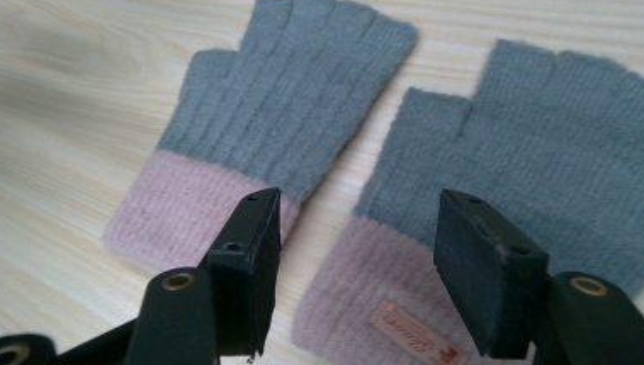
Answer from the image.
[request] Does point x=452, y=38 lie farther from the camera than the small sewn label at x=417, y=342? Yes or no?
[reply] Yes
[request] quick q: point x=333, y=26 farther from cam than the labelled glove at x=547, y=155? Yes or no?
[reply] Yes
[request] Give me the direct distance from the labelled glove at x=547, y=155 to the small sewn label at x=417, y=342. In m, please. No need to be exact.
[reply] Around 0.08 m
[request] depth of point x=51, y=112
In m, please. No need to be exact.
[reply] Around 0.23 m
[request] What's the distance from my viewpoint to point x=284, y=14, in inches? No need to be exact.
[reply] Around 8 in
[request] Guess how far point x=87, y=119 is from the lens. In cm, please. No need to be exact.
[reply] Around 22 cm
